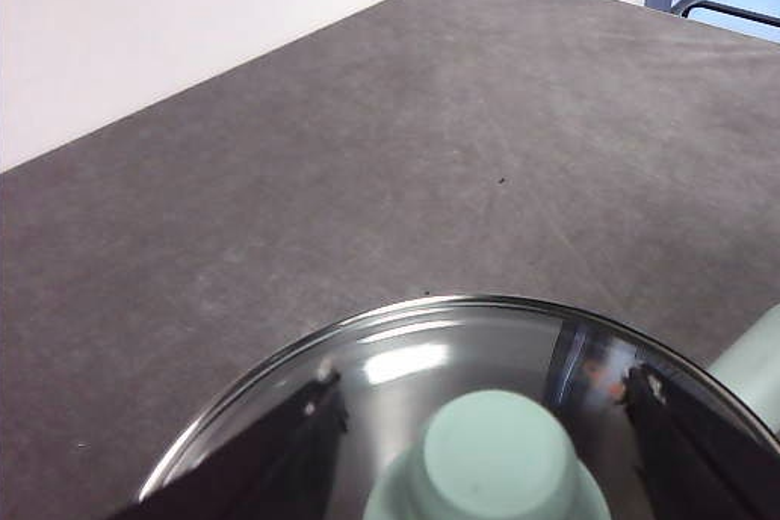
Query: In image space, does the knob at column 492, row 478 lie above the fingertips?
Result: no
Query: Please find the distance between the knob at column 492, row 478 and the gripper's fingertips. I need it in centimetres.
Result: 2.2 cm
